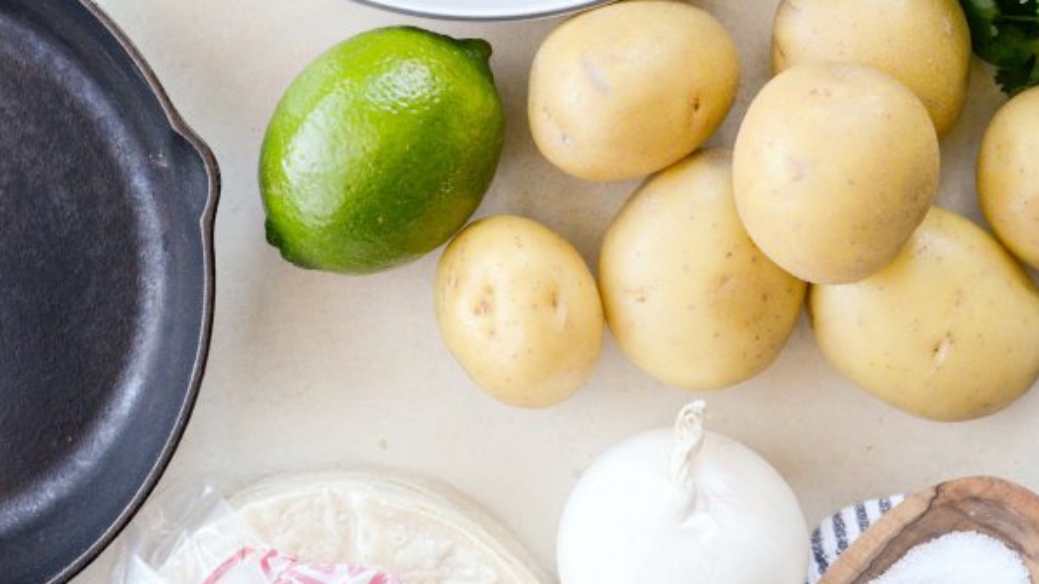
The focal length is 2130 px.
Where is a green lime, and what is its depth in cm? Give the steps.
Position in the image: (379, 150)
Edges: (280, 252), (483, 40)
Span in pixels = √((483 − 280)² + (252 − 40)²) = 294 px
Real span ≈ 7.4 cm
Distance from the camera = focal length × real span ÷ span in pixels = 2130 × 7.4 ÷ 294 = 53.6 cm
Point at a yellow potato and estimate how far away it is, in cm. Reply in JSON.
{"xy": [937, 325], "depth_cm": 53.9}
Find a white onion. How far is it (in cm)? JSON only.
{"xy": [683, 550], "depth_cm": 53.8}
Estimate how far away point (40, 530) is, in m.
0.59
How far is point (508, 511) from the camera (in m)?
0.59
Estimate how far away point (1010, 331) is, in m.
0.54
